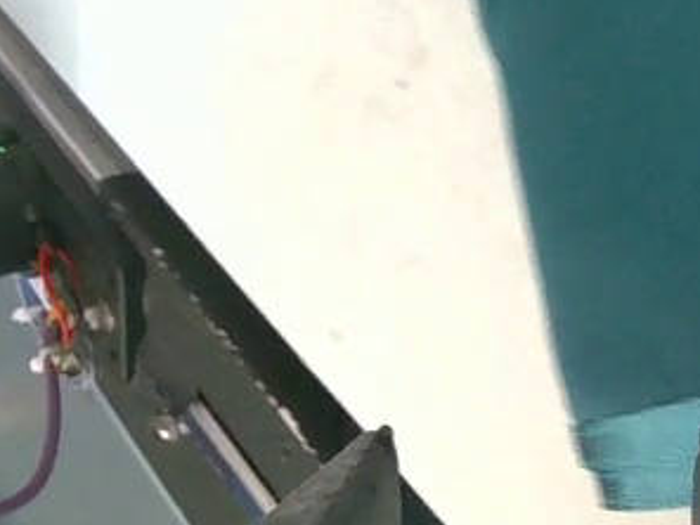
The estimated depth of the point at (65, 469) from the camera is 62 cm.
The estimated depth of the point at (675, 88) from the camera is 15 cm.
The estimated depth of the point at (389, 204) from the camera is 27 cm.
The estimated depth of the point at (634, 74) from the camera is 15 cm.
